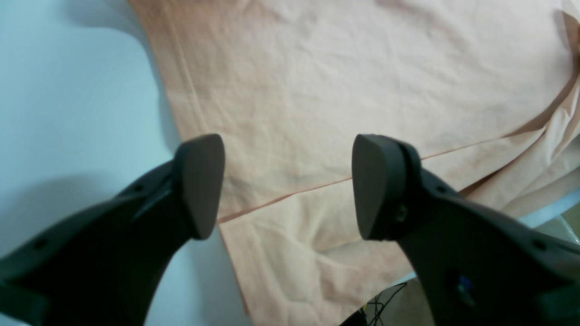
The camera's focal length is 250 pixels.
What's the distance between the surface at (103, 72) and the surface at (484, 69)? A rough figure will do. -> Somewhere around 313 millimetres.
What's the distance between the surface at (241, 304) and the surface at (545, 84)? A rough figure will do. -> Somewhere around 352 millimetres.
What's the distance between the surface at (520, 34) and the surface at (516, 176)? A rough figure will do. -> Somewhere around 136 millimetres.
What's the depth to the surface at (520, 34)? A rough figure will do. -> Roughly 230 millimetres.
